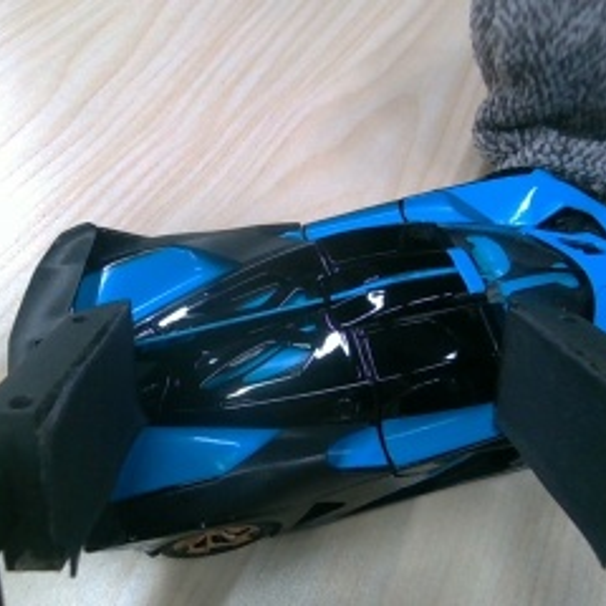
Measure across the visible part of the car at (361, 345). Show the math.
Physical size ≈ 5.9 cm
Edges: (345, 215), (382, 503)
Apparent size = √((382 - 345)² + (503 - 215)²) = 290 px
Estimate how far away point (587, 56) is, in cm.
14.0
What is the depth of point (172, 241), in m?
0.11
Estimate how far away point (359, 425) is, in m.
0.10
